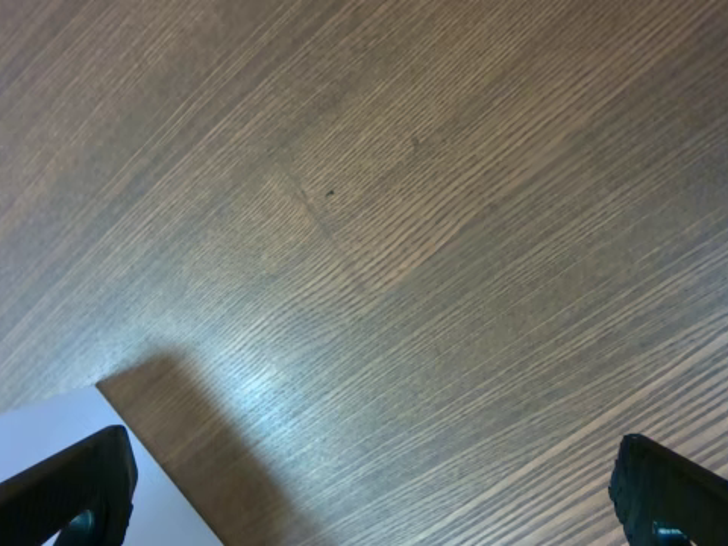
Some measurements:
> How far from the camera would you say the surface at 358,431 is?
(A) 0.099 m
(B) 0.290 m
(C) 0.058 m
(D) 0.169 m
(B)
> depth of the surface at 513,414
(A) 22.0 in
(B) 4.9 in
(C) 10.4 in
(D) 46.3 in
(C)
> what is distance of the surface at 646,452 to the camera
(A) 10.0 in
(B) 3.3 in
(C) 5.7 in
(B)
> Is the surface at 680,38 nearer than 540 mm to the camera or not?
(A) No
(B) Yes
(B)
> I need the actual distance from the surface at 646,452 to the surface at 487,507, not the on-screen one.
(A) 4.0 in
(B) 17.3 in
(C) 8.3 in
(C)
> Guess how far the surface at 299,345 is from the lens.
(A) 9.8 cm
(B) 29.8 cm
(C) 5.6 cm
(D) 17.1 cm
(B)
